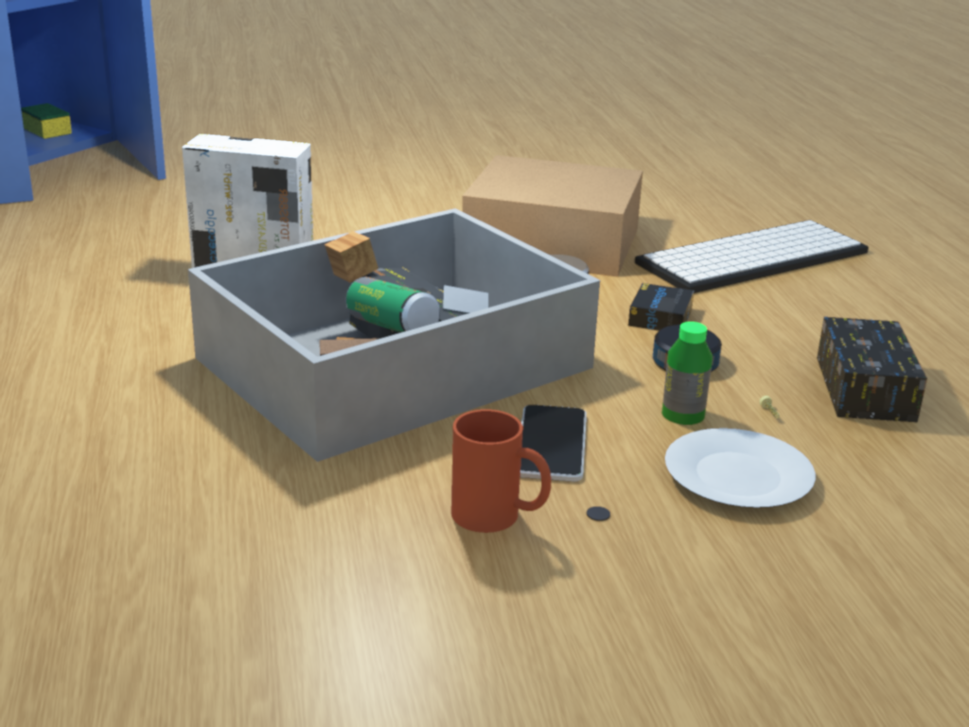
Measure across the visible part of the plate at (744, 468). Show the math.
Real span: about 15.8 cm
Opposite edges: (665, 456), (814, 479)
Apparent span = sqrt((814 - 665)^2 + (479 - 456)^2) = 151 px
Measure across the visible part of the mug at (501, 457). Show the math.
Real span: about 11.7 cm
Opposite edges: (501, 412), (501, 529)
Apparent span = 529 - 412 = 117 px
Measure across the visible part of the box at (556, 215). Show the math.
Real span: about 27.3 cm
Opposite edges: (462, 205), (637, 224)
Apparent span = sqrt((637 - 462)^2 + (224 - 205)^2) = 176 px
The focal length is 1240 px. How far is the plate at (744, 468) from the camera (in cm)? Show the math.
Depth = focal length * real span / apparent span = 1240 * 15.8 / 151 = 129.7 cm
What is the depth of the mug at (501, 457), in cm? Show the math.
Depth = focal length * real span / apparent span = 1240 * 11.7 / 117 = 124.0 cm
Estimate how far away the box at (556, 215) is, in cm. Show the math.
Depth = focal length * real span / apparent span = 1240 * 27.3 / 176 = 192.3 cm
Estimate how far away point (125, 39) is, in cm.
214.0
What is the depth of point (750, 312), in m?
1.729
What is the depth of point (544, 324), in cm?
147.8
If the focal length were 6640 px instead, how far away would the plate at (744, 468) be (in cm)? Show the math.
Depth = focal length * real span / apparent span = 6640 * 15.8 / 151 = 694.8 cm
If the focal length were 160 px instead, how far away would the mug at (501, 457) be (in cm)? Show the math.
Depth = focal length * real span / apparent span = 160 * 11.7 / 117 = 16.0 cm
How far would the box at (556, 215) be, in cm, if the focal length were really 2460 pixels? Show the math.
Depth = focal length * real span / apparent span = 2460 * 27.3 / 176 = 381.6 cm
